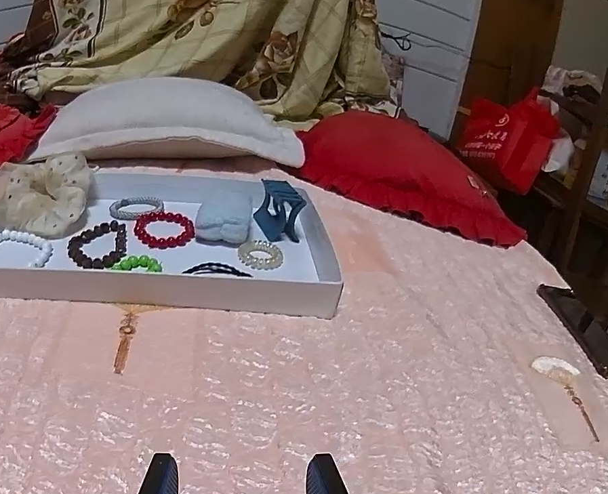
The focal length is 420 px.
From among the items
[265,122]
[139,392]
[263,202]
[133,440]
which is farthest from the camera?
[265,122]

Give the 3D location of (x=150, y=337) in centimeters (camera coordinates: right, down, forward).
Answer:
(-10.5, 6.1, 27.0)

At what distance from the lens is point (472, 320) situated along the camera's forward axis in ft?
1.264

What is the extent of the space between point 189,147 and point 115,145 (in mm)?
104

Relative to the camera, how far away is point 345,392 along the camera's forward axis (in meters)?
0.263

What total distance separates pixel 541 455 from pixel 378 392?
0.140 meters

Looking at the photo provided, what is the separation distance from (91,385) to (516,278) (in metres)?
0.508

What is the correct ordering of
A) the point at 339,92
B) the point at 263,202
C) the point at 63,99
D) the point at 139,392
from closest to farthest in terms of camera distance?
1. the point at 139,392
2. the point at 263,202
3. the point at 63,99
4. the point at 339,92

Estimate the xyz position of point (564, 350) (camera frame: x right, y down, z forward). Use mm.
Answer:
(289, 89, 385)

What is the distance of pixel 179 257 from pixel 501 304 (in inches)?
13.52

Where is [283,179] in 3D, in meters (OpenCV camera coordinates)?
(-0.026, -0.096, 0.586)

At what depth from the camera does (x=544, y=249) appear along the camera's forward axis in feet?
3.649

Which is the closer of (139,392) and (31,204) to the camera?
(139,392)

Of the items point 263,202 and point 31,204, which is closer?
point 31,204

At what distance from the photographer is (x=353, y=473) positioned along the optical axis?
0.681ft

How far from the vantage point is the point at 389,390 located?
274 millimetres

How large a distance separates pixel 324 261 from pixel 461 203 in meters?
0.310

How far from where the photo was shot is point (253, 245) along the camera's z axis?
403 millimetres

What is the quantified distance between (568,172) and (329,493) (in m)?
1.361

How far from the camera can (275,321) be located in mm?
316

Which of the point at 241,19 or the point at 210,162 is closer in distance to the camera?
the point at 210,162

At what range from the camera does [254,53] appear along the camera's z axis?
104.6 centimetres

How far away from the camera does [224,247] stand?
1.300ft
